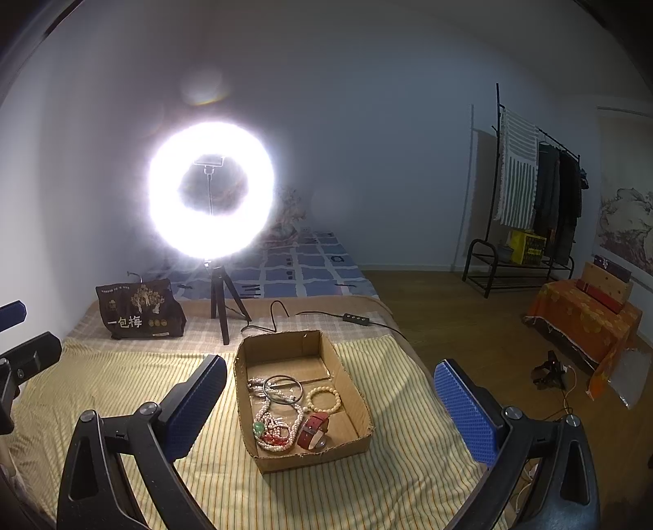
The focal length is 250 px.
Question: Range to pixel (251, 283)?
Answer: 35.7 inches

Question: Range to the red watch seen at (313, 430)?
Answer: 11.4 inches

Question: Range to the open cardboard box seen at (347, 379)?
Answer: 15.3 inches

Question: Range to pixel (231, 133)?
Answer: 16.0 inches

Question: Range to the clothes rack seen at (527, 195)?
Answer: 58.6 inches

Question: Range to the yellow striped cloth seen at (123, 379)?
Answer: 14.4 inches

